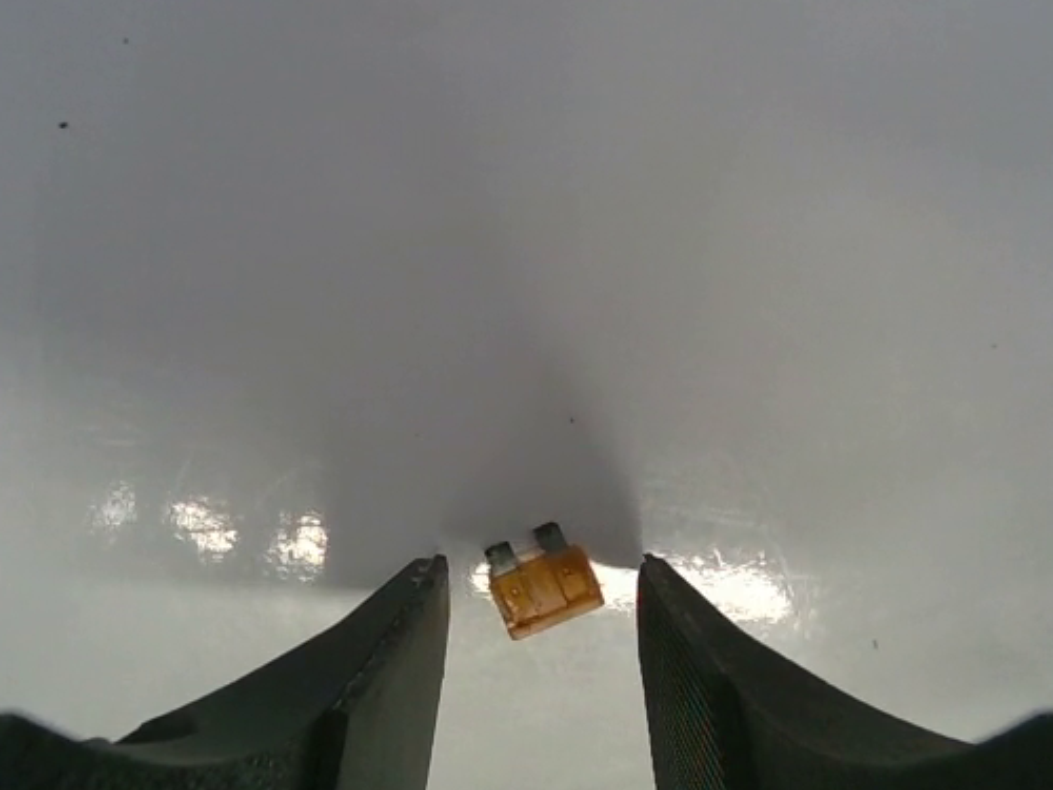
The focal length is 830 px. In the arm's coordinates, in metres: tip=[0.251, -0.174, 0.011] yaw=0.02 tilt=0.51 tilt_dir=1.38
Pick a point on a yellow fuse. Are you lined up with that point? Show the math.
Yellow fuse: at (544, 586)
Spot straight below the gripper: (505, 559)
Offset right in the image ≈ 0.007 m
Offset up in the image ≈ -0.004 m
Image right, in the arm's axes = (cos(yaw), sin(yaw)) = (cos(0.02), sin(0.02)) = (1.000, 0.020)
Image up, in the arm's axes = (-sin(yaw), cos(yaw)) = (-0.020, 1.000)
Move = offset right · image right + offset up · image up = 0.007 · (1.000, 0.020) + (-0.004) · (-0.020, 1.000) = (0.007, -0.004) m
Goal = tip + move = (0.251, -0.174) + (0.007, -0.004) = (0.258, -0.178) m
Distance to move = √(0.007² + (-0.004)²) = 0.008 m
Lined up (within 0.02 m)? 0.008 < 0.02, so yes
